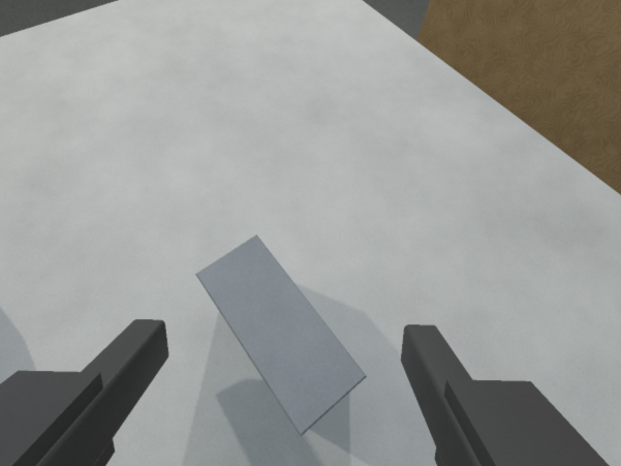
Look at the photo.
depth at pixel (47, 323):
157 mm
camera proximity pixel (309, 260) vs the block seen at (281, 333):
the block seen at (281, 333)
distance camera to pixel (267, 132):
217 mm
